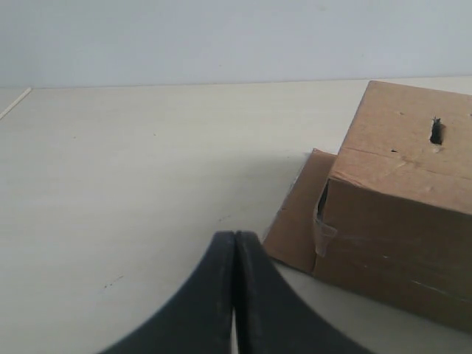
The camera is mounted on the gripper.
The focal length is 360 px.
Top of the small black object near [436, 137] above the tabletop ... 11 centimetres
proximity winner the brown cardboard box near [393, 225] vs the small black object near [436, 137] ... the brown cardboard box
